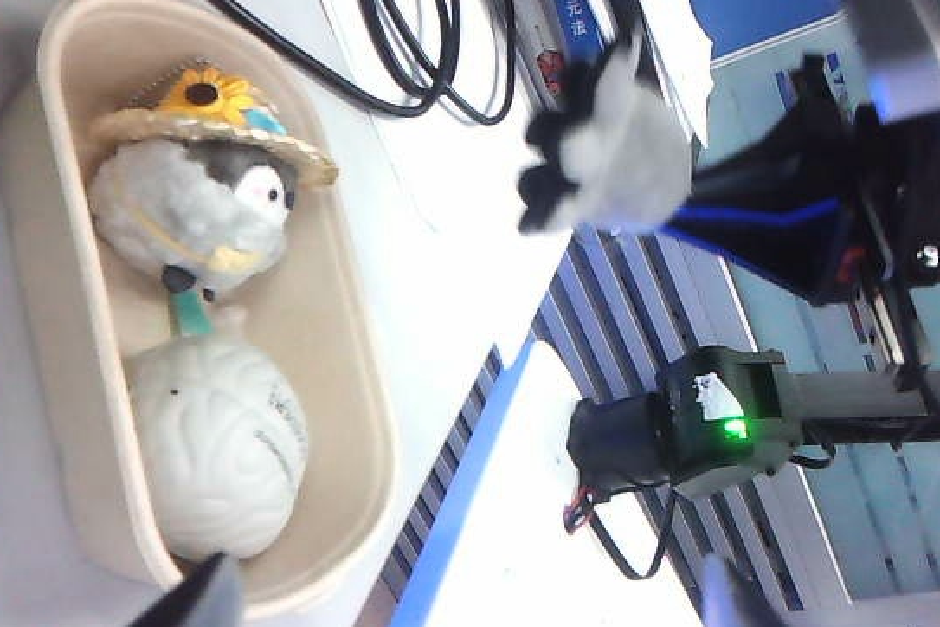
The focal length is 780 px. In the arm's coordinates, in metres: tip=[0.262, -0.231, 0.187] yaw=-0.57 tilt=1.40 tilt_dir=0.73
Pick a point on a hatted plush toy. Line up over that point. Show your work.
Hatted plush toy: at (193, 189)
Spot straight below the gripper: left of the picture
Error right in the picture ≈ 0.004 m
Error up in the picture ≈ 0.132 m
Picture right, in the arm's axes = (cos(yaw), sin(yaw)) = (cos(-0.57), sin(-0.57)) = (0.842, -0.540)
Picture up, in the arm's axes = (-sin(yaw), cos(yaw)) = (0.540, 0.842)
Move = error right * picture right + error up * picture up = 0.004 * (0.842, -0.540) + 0.132 * (0.540, 0.842) = (0.075, 0.109) m
New position = tip + move = (0.262, -0.231) + (0.075, 0.109) = (0.337, -0.122) m
Length of the move = sqrt(0.075^2 + 0.109^2) = 0.132 m
Lined up already (within 0.02 m)? 0.132 >= 0.02, so no
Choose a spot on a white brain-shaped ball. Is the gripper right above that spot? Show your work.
White brain-shaped ball: at (215, 444)
Spot straight below the gripper: left of the picture
Error right in the picture ≈ 0.045 m
Error up in the picture ≈ 0.071 m
Picture right, in the arm's axes = (cos(yaw), sin(yaw)) = (cos(-0.57), sin(-0.57)) = (0.842, -0.540)
Picture up, in the arm's axes = (-sin(yaw), cos(yaw)) = (0.540, 0.842)
Move = error right * picture right + error up * picture up = 0.045 * (0.842, -0.540) + 0.071 * (0.540, 0.842) = (0.076, 0.035) m
New position = tip + move = (0.262, -0.231) + (0.076, 0.035) = (0.338, -0.196) m
Length of the move = sqrt(0.076^2 + 0.035^2) = 0.084 m
Lined up (within 0.02 m)? 0.084 >= 0.02, so no
